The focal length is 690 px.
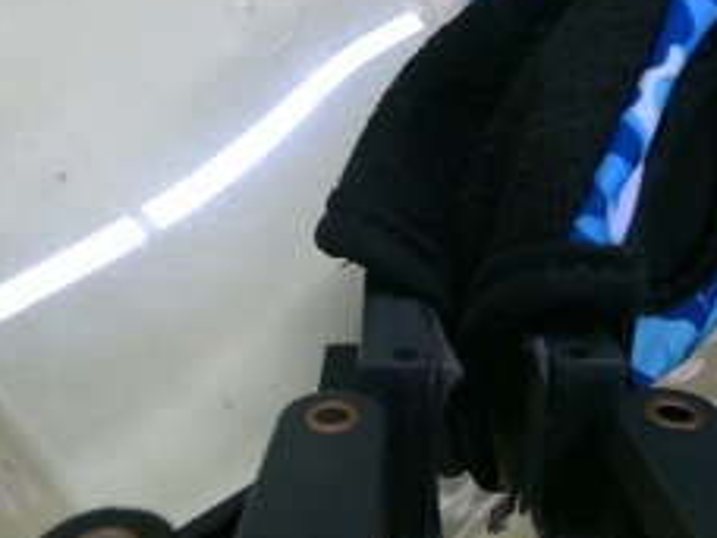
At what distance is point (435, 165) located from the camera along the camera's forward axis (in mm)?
96

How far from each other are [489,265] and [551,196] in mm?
12

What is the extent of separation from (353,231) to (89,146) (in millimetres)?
87

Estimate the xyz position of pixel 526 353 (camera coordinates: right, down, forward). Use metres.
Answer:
(0.020, 0.010, 0.080)

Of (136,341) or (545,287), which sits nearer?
(545,287)

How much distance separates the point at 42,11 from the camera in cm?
15.8

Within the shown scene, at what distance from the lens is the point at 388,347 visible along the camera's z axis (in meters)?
0.080

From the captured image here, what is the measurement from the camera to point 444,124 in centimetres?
9.8

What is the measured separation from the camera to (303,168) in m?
0.166

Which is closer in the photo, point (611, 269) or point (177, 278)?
point (611, 269)

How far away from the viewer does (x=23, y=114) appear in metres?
0.152

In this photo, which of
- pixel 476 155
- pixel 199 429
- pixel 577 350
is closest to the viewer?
pixel 577 350

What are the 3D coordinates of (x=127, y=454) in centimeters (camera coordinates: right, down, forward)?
(-4.7, 3.8, 14.3)

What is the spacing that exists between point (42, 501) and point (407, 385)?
0.284 ft

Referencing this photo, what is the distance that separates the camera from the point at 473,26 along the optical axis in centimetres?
10.4

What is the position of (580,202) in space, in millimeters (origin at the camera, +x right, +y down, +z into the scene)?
(28, -8, 85)

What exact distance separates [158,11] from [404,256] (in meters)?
0.108

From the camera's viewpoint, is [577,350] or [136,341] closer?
[577,350]

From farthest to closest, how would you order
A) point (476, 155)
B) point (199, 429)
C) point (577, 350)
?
1. point (199, 429)
2. point (476, 155)
3. point (577, 350)

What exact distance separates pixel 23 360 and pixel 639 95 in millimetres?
125

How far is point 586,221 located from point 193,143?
0.103 m

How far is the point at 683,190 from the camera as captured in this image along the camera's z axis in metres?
0.097

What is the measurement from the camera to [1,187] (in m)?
0.148
